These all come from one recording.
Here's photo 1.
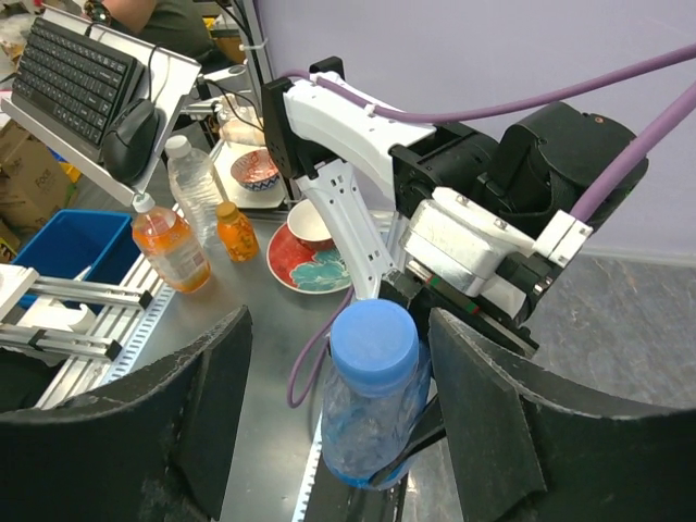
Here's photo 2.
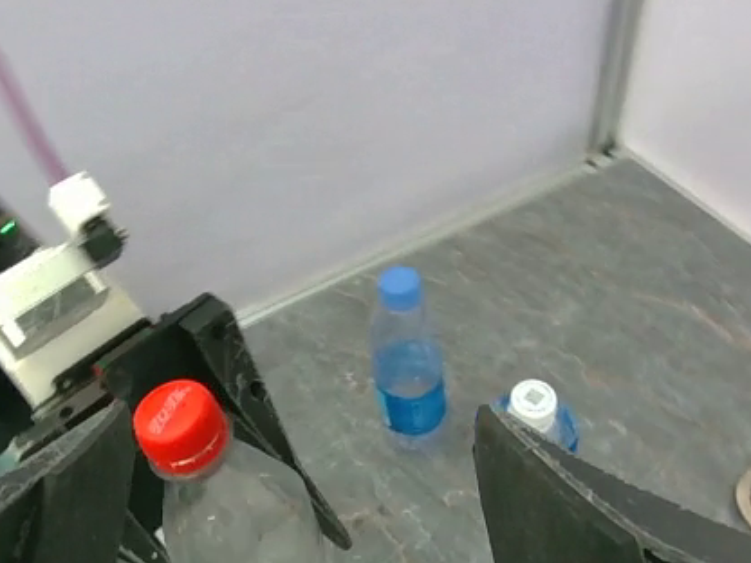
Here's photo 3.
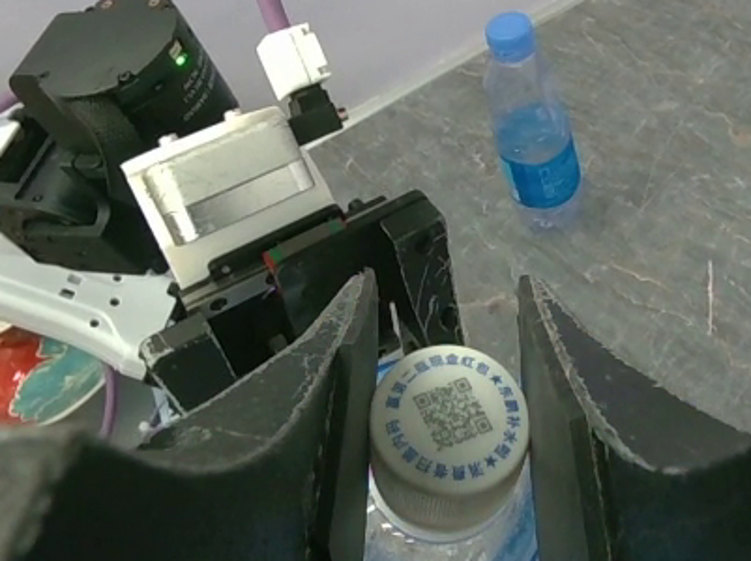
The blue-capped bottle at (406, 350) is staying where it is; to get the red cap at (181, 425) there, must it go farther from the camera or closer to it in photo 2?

farther

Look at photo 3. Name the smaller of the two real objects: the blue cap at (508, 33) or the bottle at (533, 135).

blue cap

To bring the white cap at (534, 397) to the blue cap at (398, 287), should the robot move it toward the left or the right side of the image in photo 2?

left

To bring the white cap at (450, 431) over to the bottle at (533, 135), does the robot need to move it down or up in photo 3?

up

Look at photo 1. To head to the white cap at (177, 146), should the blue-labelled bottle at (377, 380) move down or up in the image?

up

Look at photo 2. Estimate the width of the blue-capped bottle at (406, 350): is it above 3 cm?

Yes.

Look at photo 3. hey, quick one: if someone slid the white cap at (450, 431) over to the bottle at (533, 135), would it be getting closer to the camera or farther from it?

farther

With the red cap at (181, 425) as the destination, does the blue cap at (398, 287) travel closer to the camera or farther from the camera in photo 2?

closer

